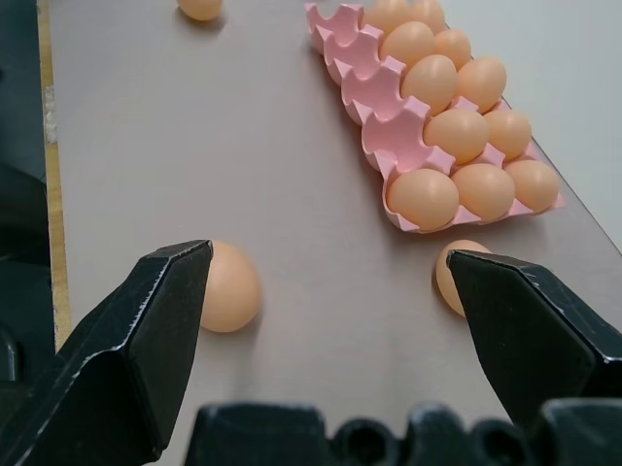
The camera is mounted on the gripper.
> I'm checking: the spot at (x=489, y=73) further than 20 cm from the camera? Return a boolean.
true
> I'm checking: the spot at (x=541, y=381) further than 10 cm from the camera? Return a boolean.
false
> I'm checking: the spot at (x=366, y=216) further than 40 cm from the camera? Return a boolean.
false
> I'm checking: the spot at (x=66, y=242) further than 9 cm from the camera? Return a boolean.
true
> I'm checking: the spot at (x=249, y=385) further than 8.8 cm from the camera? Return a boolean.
true
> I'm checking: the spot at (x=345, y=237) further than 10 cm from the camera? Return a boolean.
true
